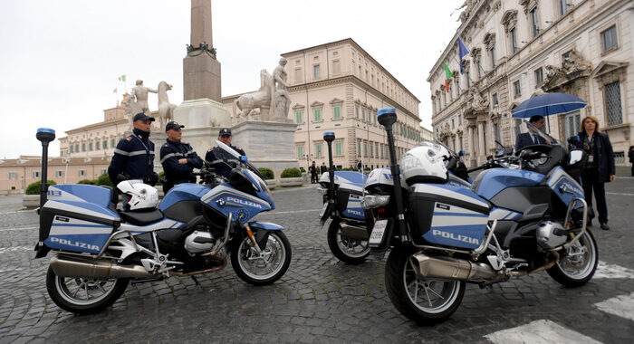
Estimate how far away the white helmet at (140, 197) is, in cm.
319.5
